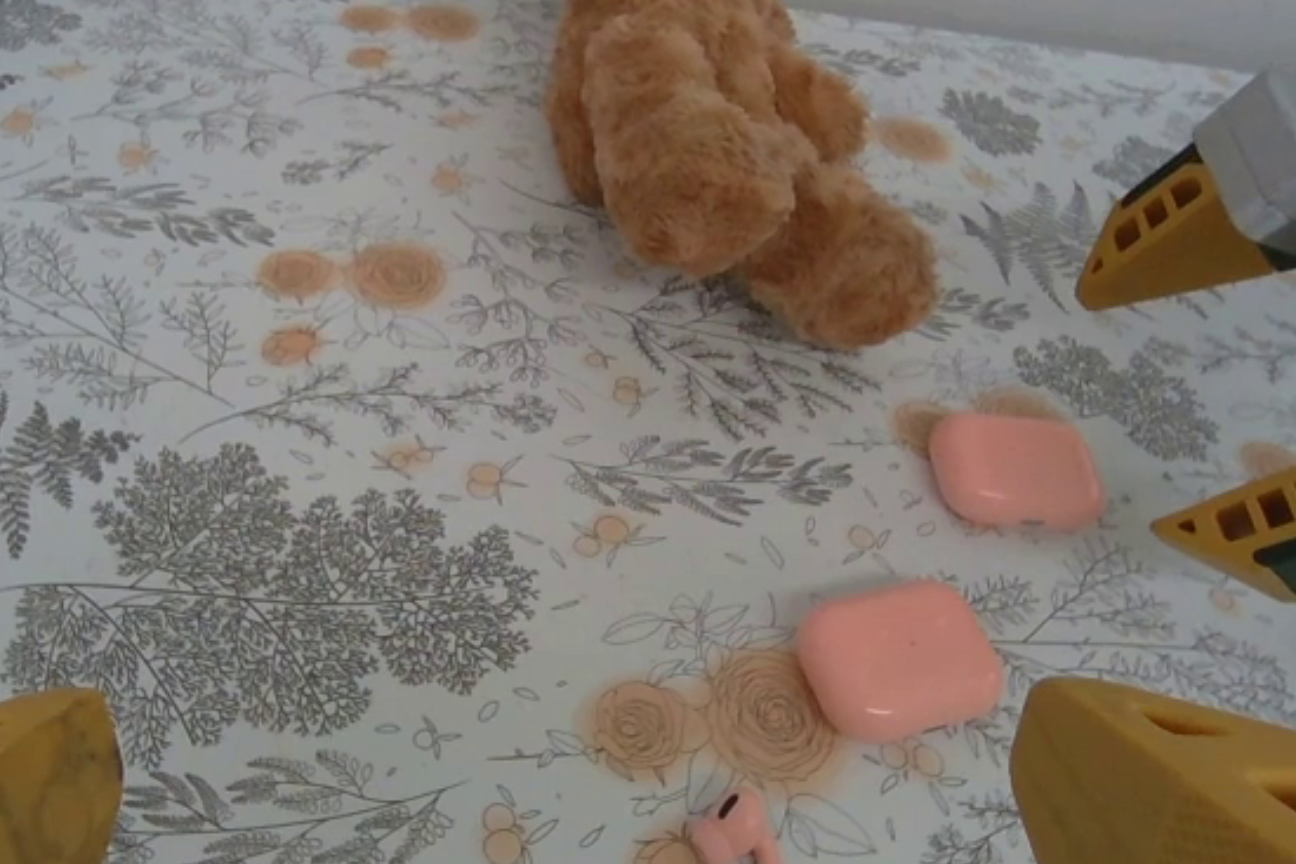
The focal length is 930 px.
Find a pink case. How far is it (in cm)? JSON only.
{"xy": [898, 658], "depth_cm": 27.8}
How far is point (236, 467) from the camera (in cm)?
31.7
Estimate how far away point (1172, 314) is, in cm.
42.9
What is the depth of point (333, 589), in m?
0.293
